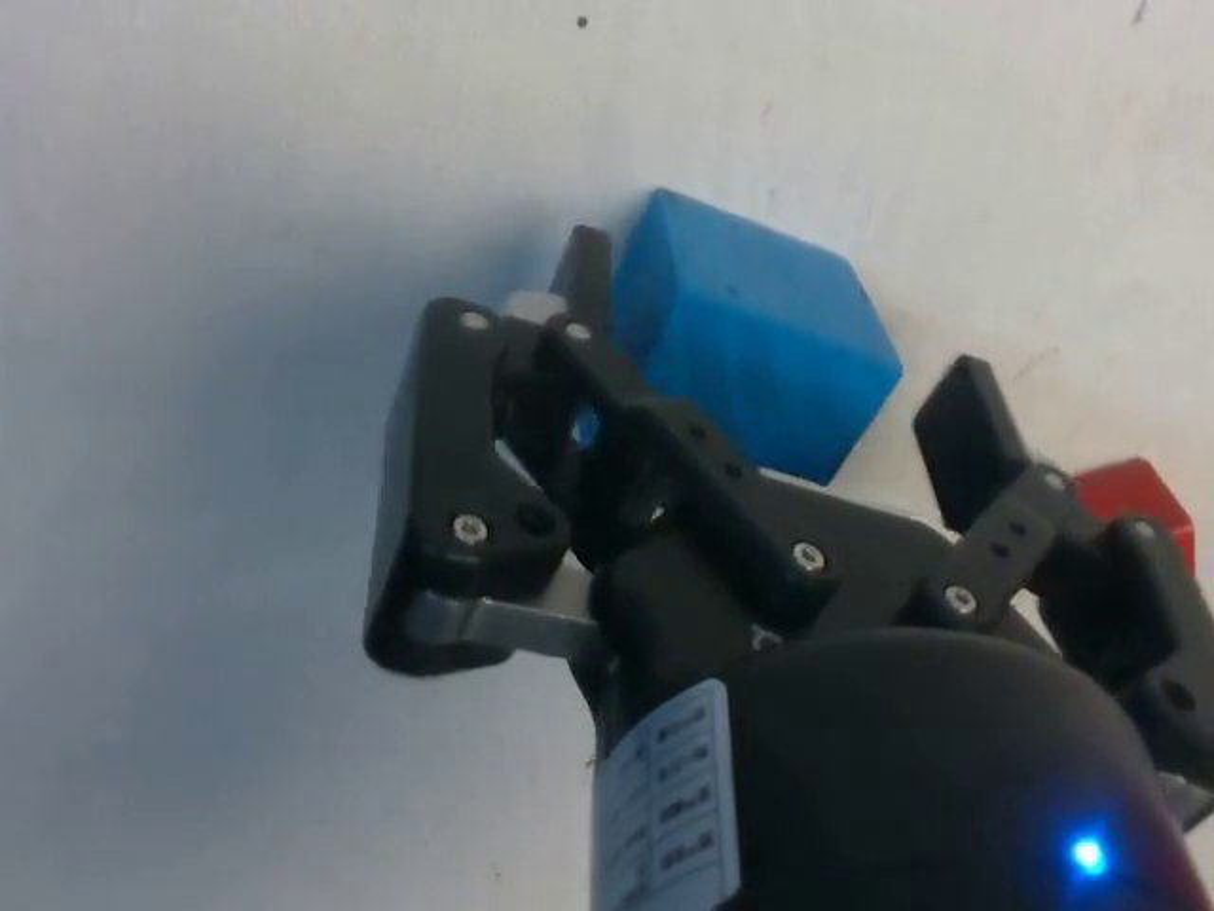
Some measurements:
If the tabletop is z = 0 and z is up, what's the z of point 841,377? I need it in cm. Its height is 5cm.
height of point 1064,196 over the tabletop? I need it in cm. It's 0cm up.
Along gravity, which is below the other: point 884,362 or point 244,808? It's point 244,808.
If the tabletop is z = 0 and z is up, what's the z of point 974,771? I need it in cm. Its height is 17cm.
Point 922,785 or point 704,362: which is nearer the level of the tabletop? Point 704,362 is lower.
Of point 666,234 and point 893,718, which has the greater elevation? It's point 893,718.
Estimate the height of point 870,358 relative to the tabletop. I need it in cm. It's 5cm up.
